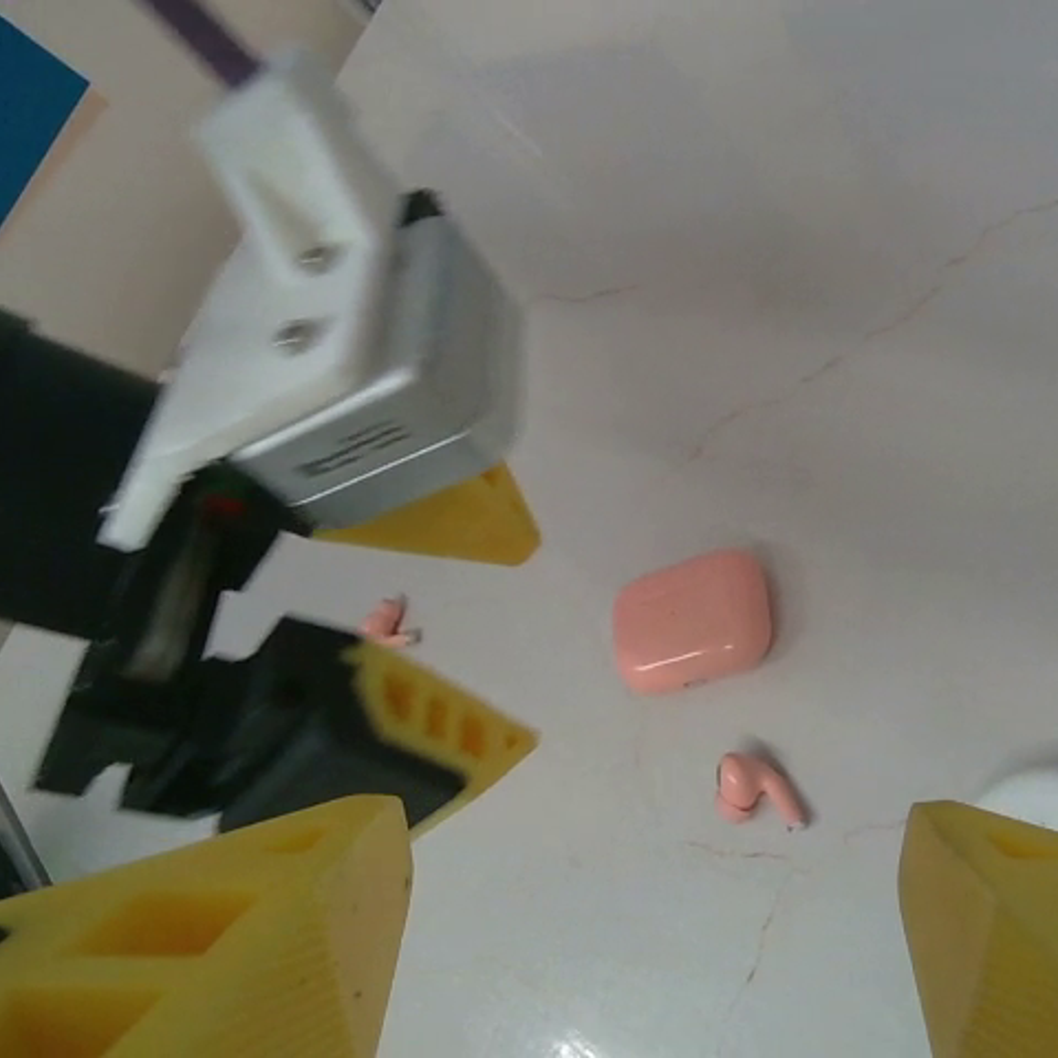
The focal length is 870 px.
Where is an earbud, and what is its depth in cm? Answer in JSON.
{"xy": [743, 776], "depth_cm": 27.2}
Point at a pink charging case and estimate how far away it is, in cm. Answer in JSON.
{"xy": [695, 618], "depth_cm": 29.6}
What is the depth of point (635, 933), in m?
0.29
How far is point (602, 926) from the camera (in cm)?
29.3
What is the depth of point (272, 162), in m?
0.14
